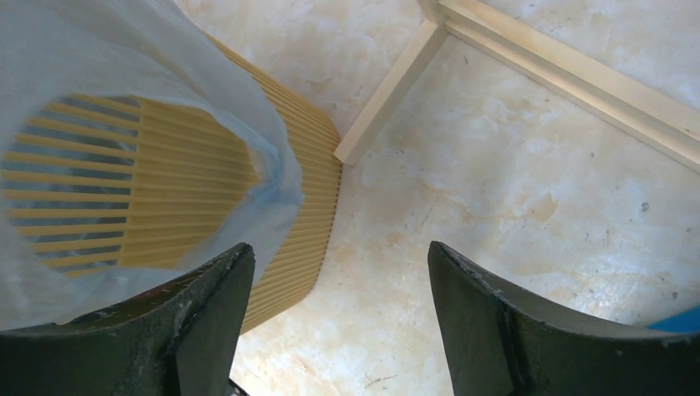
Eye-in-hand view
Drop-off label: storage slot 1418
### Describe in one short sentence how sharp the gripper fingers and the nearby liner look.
They look soft and slightly blurry.

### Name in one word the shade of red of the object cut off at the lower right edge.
Blue

### By how much should the gripper move forward to bring its tips level with the bag located at [124, 58]? Measure in cm. Tell me briefly.
Around 3.7 cm forward.

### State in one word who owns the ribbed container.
Unknown

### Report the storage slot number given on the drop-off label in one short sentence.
The storage slot number is 1418.

